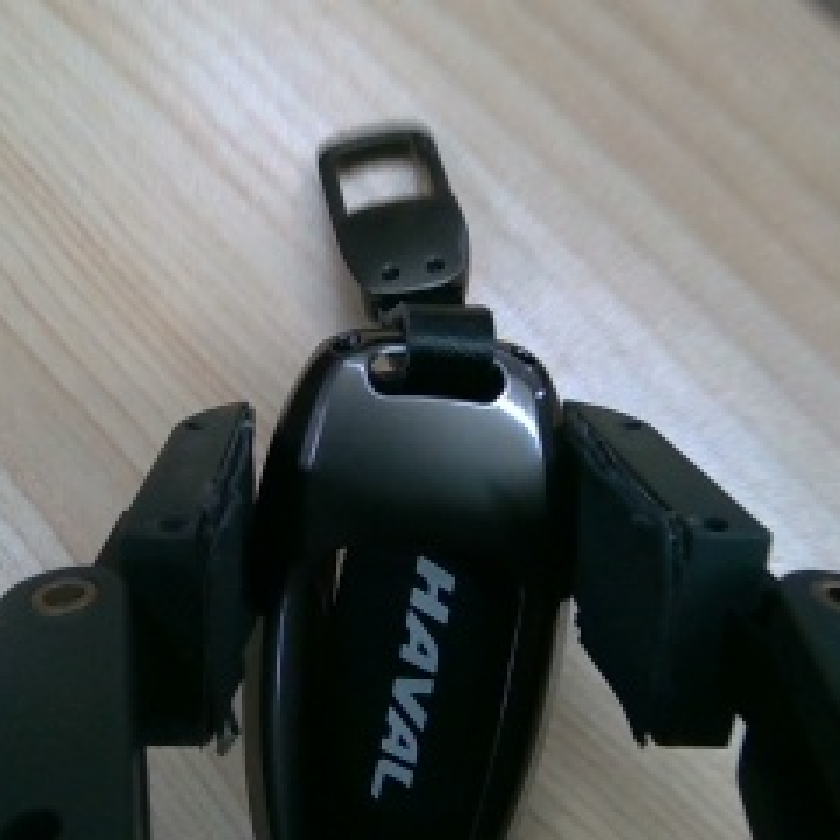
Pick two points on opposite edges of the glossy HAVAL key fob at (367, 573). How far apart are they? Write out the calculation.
Physical span: about 3.5 cm
Endpoints: (255, 568), (566, 582)
Apparent span = sqrt((566 - 255)^2 + (582 - 568)^2) = 311 px
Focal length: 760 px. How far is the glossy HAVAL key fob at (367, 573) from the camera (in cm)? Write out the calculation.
Distance = focal length * physical span / apparent span = 760 * 3.5 / 311 = 8.6 cm
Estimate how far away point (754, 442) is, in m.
0.131
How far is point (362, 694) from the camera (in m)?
0.083
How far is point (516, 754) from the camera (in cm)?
8.4
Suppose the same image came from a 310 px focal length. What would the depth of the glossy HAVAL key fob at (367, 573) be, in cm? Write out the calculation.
Distance = focal length * physical span / apparent span = 310 * 3.5 / 311 = 3.5 cm
